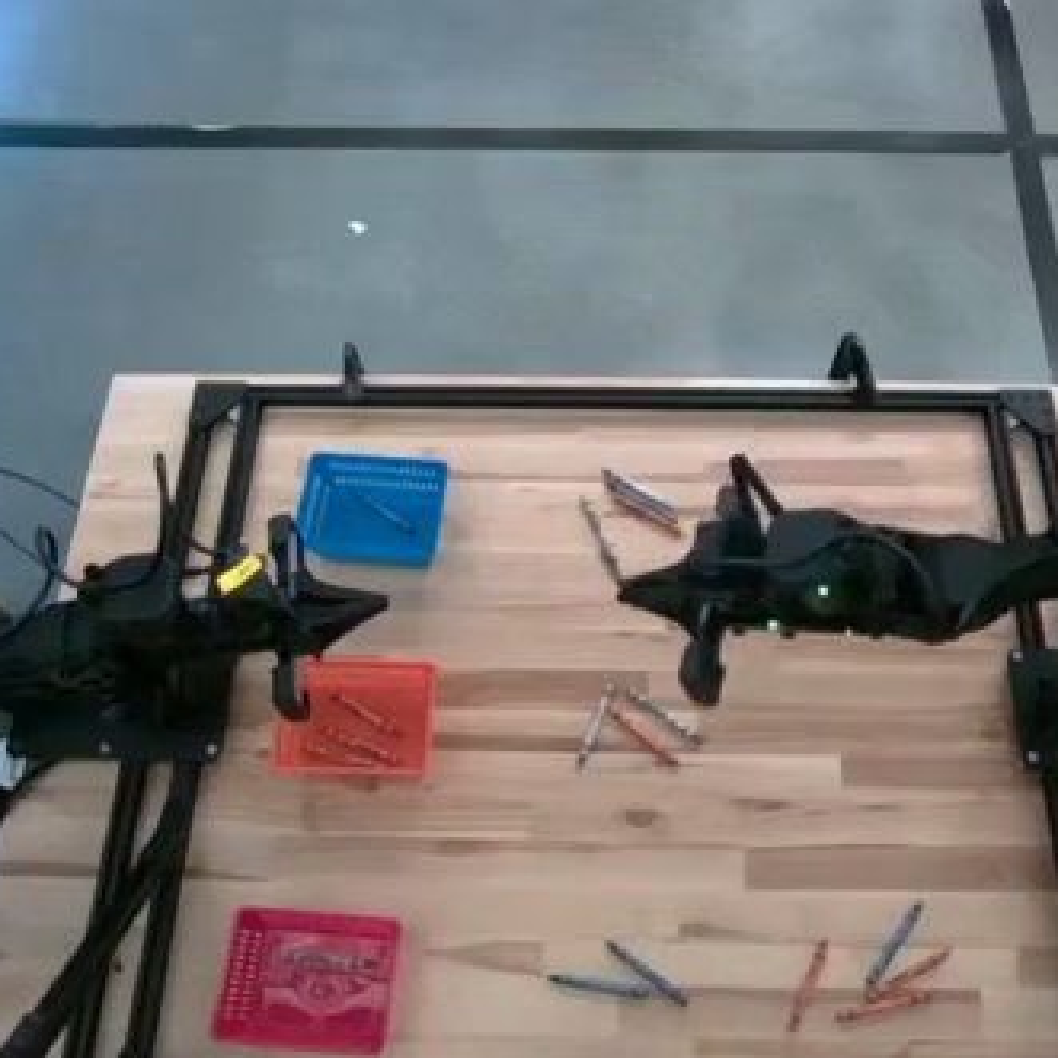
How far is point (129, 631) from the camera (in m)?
0.80
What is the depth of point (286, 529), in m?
0.90
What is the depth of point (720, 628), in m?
0.81
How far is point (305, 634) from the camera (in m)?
0.86
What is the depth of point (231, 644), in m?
0.87
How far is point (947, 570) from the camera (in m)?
0.74
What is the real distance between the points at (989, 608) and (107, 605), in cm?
66.5
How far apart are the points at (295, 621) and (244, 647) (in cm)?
5.0
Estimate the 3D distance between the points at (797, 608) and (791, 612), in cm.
0.6
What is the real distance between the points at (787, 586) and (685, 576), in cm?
9.2
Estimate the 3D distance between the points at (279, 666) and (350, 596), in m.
0.09
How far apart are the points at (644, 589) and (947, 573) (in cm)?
24.2
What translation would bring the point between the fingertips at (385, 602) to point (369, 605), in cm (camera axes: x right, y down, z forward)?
-1.2, 0.2, -1.0
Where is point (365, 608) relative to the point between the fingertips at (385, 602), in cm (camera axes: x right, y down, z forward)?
-1.4, 0.5, -1.2
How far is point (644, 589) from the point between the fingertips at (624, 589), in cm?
2.4
